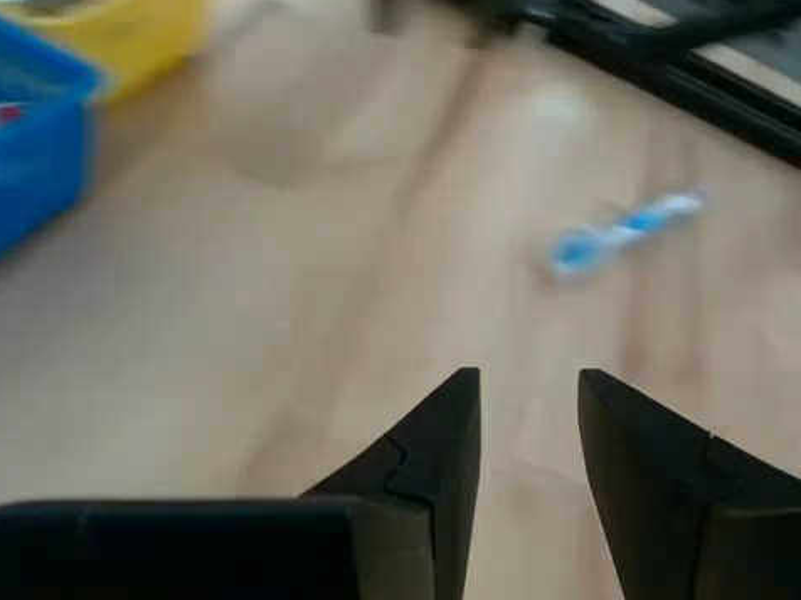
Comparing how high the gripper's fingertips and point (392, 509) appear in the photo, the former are higher.
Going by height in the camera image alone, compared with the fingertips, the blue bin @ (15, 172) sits higher.
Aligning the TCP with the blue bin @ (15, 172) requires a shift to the left.
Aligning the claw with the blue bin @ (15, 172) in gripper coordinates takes 16.6 centimetres left and 3.5 centimetres up.
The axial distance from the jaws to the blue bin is 8.7 centimetres.
